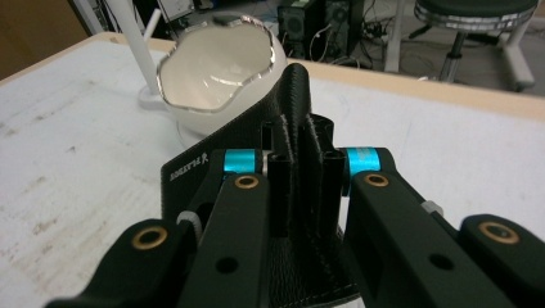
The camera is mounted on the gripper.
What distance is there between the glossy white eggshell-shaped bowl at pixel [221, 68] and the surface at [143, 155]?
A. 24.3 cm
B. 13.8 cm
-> B. 13.8 cm
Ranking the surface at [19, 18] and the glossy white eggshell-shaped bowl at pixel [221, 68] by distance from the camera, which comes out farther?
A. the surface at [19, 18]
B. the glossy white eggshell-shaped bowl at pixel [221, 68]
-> A. the surface at [19, 18]
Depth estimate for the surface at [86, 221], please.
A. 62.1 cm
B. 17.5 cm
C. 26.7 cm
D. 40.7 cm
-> C. 26.7 cm
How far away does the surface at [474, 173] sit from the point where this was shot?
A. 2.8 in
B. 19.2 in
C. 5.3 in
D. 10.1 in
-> D. 10.1 in
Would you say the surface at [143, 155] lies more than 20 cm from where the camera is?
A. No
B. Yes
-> B. Yes
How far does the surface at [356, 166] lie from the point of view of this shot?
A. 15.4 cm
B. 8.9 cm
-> B. 8.9 cm
